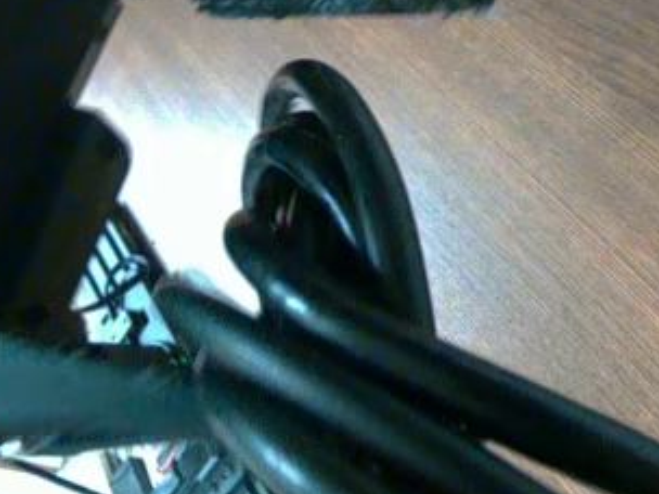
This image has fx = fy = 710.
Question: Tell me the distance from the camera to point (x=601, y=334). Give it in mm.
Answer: About 352 millimetres.

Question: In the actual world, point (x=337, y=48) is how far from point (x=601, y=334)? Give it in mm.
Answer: About 275 millimetres.

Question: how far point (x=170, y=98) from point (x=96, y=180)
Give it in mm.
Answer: The distance is about 489 millimetres.

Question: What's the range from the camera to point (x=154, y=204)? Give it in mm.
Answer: About 616 millimetres from the camera.

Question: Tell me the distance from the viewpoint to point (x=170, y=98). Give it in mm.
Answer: The depth is 626 millimetres.

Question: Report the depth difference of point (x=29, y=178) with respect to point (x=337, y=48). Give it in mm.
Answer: That's about -359 millimetres.

